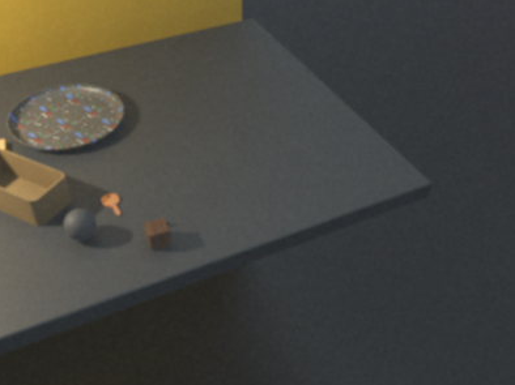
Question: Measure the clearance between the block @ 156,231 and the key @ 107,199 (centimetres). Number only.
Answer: 5.9

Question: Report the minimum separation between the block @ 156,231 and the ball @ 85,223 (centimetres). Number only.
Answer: 6.4

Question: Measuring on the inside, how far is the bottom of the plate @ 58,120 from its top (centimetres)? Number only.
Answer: 1.3

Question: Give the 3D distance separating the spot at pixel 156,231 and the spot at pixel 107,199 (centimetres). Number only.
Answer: 12.5

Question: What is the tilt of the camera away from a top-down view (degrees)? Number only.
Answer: 49

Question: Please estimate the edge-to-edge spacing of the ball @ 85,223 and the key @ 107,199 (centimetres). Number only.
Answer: 3.8

